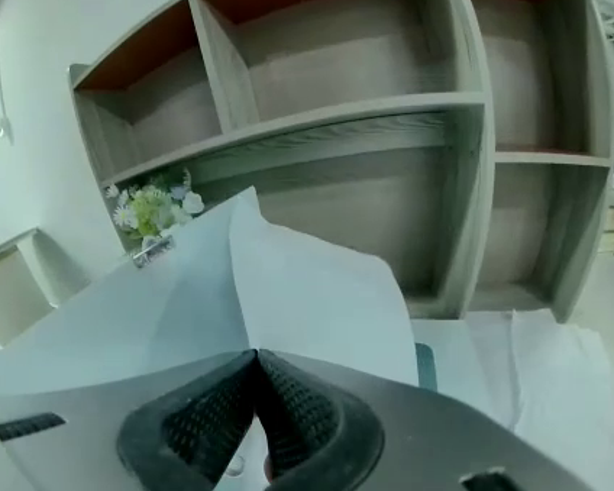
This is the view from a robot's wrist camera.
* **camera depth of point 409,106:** 20.8 centimetres.
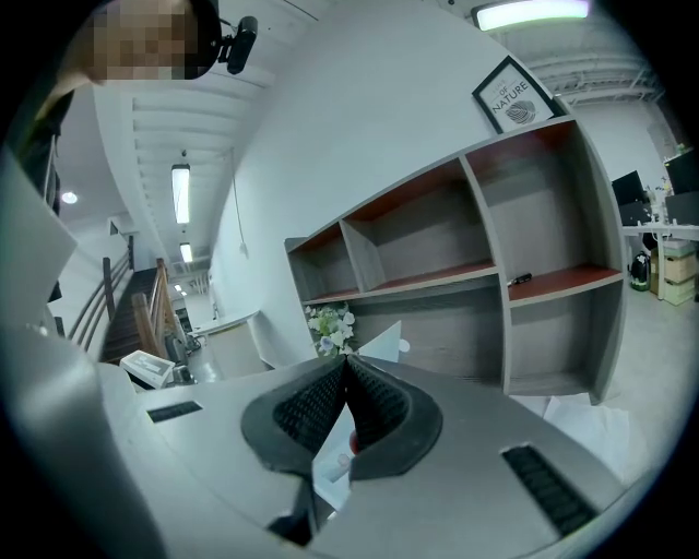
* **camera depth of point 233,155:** 133.9 centimetres.
